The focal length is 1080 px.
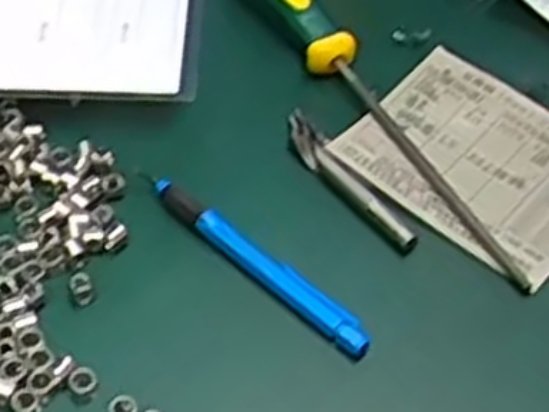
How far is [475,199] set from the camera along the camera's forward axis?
489 millimetres

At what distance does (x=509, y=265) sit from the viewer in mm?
468

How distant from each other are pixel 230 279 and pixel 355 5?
0.691 feet

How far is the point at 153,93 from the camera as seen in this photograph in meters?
0.497

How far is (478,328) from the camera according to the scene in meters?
0.455

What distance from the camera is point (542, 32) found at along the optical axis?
570 millimetres

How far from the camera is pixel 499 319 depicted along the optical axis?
456mm

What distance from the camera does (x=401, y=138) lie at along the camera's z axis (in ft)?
1.675

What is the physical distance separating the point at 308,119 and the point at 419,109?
0.054 meters

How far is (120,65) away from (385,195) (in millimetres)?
139

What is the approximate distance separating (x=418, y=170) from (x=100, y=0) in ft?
0.601

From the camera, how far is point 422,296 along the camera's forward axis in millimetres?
459

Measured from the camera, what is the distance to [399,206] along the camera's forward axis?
1.582ft

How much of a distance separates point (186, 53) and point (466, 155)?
0.140m

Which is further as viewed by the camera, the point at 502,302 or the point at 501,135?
the point at 501,135

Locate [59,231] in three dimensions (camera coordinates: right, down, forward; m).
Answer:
(-0.093, 0.011, 0.463)

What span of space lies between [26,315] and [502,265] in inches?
7.85

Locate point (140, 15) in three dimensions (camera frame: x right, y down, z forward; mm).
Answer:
(-66, -95, 531)

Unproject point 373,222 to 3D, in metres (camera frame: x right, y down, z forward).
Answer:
(0.043, 0.007, 0.479)
